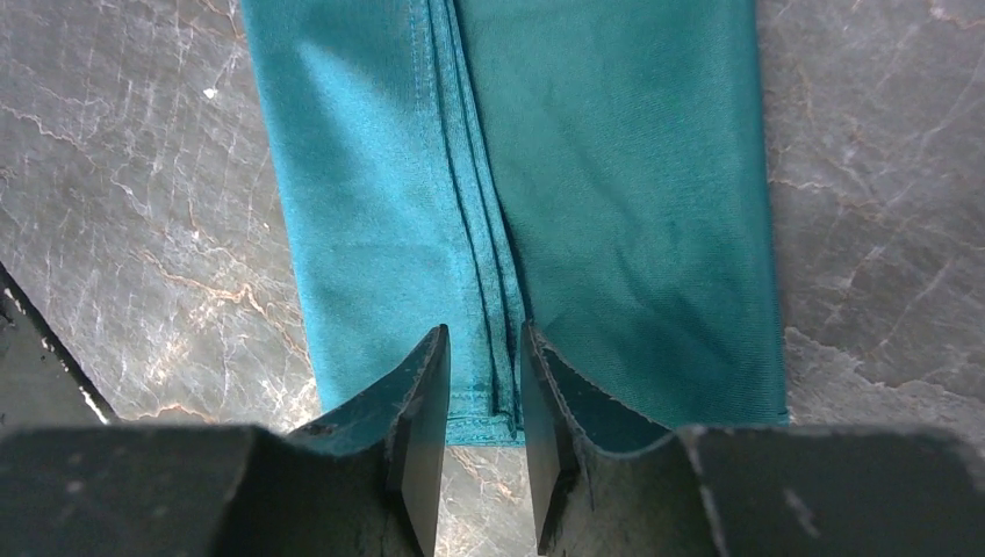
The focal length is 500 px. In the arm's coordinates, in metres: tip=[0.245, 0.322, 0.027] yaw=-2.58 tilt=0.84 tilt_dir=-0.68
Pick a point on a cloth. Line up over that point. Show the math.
Cloth: at (617, 223)
Going straight down, the gripper lands at: (498, 328)
Error right in the picture ≈ 0.037 m
Error up in the picture ≈ 0.034 m
Picture right, in the arm's axes = (cos(yaw), sin(yaw)) = (cos(-2.58), sin(-2.58)) = (-0.846, -0.533)
Picture up, in the arm's axes = (-sin(yaw), cos(yaw)) = (0.533, -0.846)
Move = error right × picture right + error up × picture up = 0.037 × (-0.846, -0.533) + 0.034 × (0.533, -0.846) = (-0.013, -0.048) m
Target = tip + move = (0.245, 0.322) + (-0.013, -0.048) = (0.232, 0.274) m
Length of the move = √((-0.013)² + (-0.048)²) = 0.050 m
Already lined up (within 0.02 m)? 0.050 ≥ 0.02, so no
